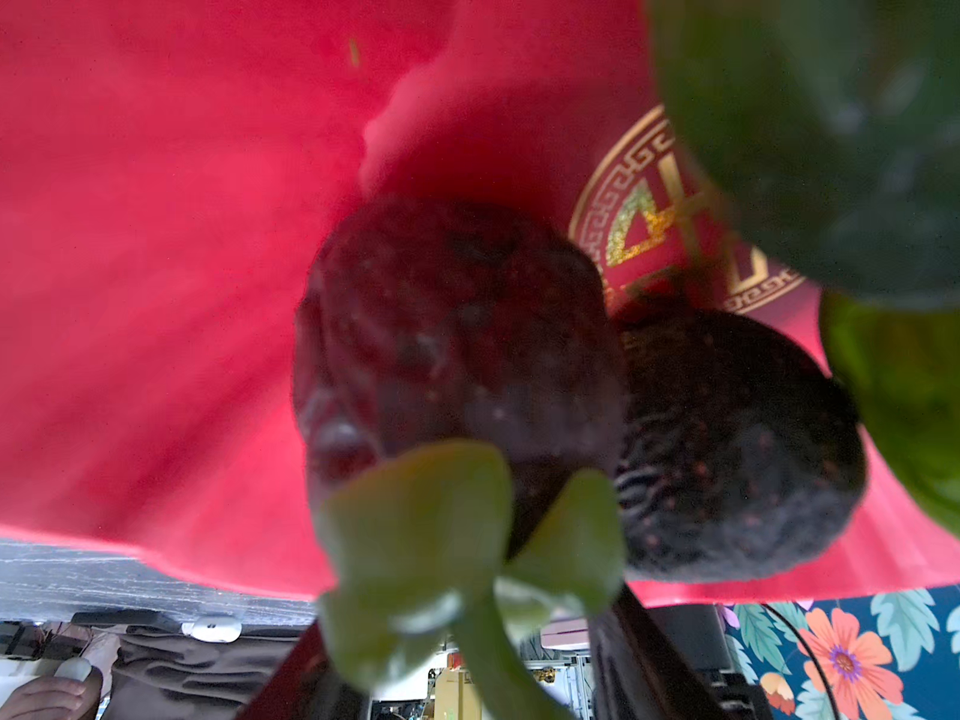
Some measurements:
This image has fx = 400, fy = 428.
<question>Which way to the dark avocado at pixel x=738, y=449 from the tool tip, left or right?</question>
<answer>Right, I think.</answer>
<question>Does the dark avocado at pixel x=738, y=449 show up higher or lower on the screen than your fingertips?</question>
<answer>In the picture, the dark avocado at pixel x=738, y=449 appears higher than the fingertips.</answer>
